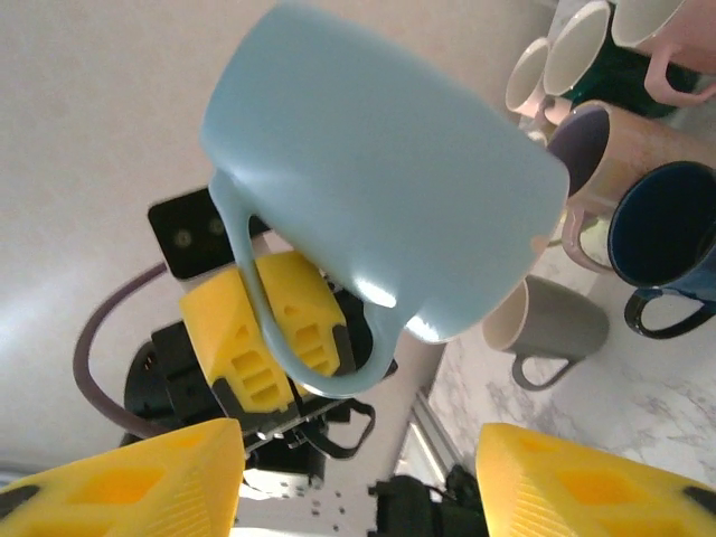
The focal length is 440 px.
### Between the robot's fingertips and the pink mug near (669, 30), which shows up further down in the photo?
In the photo, the robot's fingertips appear further down.

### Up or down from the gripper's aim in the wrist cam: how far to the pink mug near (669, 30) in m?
The pink mug near (669, 30) is 0.098 m up.

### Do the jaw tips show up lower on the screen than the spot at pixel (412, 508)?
No.

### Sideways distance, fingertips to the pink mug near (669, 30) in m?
Just about 0.213 m to the right.

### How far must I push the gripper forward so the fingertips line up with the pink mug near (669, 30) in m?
It's 0.279 m.

